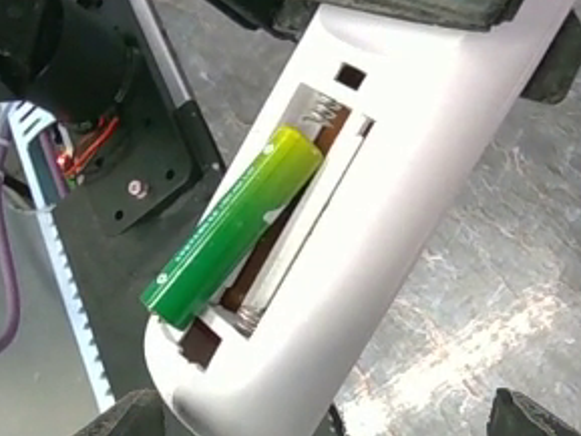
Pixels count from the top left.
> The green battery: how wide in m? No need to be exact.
0.01
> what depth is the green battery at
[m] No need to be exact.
0.14
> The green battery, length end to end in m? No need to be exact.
0.04
